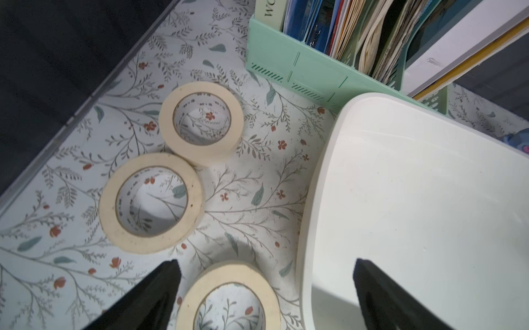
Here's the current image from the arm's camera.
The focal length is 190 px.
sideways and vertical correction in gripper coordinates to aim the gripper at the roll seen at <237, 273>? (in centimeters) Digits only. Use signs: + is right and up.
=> (-3.1, -11.6)
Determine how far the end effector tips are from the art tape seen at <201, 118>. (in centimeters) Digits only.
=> 26.0
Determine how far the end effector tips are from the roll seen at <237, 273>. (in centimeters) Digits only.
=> 14.3
